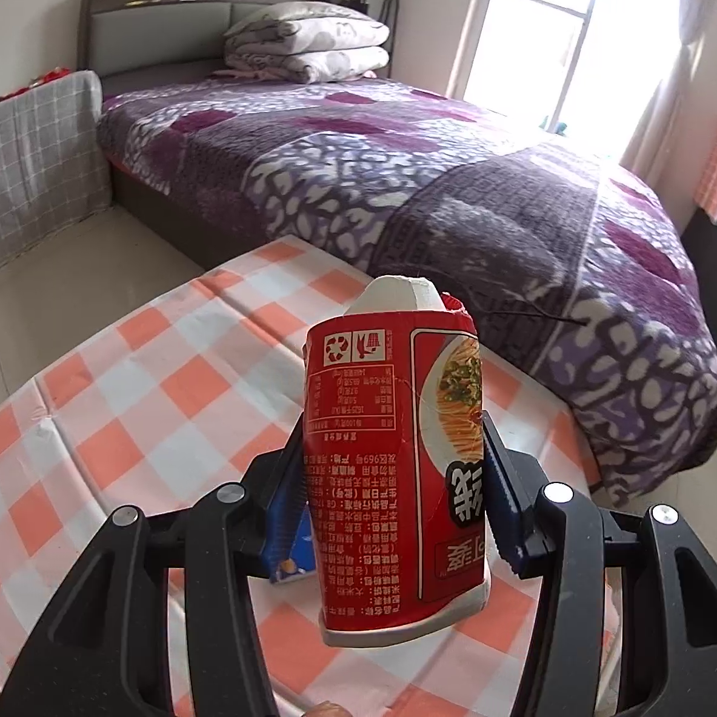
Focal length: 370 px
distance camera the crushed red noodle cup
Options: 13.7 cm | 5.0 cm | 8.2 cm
8.2 cm
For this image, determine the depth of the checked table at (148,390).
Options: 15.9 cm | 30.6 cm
30.6 cm
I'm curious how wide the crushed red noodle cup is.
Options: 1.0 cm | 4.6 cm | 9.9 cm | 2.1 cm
4.6 cm
